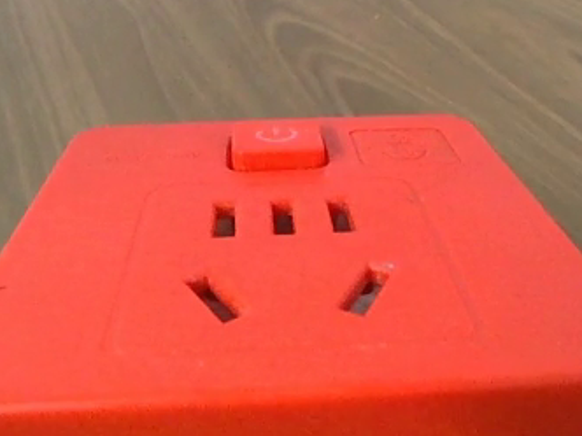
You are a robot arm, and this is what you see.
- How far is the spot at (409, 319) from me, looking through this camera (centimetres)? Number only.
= 5.8
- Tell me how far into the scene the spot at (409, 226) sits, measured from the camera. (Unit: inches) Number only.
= 2.8
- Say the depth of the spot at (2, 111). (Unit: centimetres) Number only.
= 30.9
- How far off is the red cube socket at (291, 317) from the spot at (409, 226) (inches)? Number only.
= 0.8
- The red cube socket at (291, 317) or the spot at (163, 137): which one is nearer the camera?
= red cube socket at (291, 317)
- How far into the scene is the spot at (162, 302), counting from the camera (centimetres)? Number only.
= 6.1
